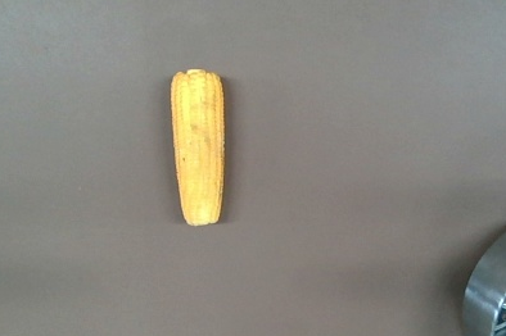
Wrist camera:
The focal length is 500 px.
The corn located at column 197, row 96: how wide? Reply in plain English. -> 1.9 inches wide.
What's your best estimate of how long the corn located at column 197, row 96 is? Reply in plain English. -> It's 6.0 inches long.
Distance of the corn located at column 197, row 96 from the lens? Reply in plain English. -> Depth: 18.6 inches.
